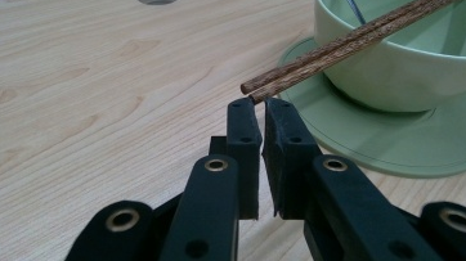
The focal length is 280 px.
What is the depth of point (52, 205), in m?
0.149
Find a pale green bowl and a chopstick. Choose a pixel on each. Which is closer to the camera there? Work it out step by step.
Pale green bowl: at (435, 59), depth ~ 13.7 cm
Chopstick: at (281, 77), depth ~ 10.3 cm
Comparison: 10.3 < 13.7
Closer to the camera: chopstick
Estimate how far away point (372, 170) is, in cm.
17.0
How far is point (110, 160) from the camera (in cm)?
17.0
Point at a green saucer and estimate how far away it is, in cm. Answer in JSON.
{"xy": [431, 143], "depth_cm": 18.1}
